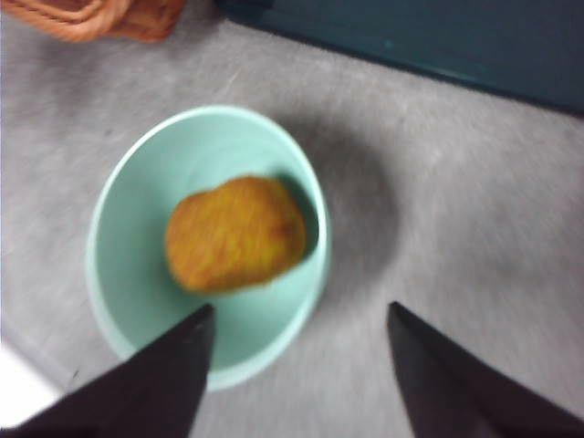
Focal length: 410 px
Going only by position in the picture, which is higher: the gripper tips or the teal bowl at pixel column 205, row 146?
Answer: the teal bowl at pixel column 205, row 146
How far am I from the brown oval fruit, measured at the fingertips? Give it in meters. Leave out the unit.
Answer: 0.070
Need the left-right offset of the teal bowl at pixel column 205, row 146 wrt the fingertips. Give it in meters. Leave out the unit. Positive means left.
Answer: 0.049
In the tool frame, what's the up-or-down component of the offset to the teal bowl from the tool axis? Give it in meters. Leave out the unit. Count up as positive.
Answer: 0.030
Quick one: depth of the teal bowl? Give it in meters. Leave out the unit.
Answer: 0.211
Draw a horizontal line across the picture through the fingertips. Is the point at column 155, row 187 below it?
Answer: no
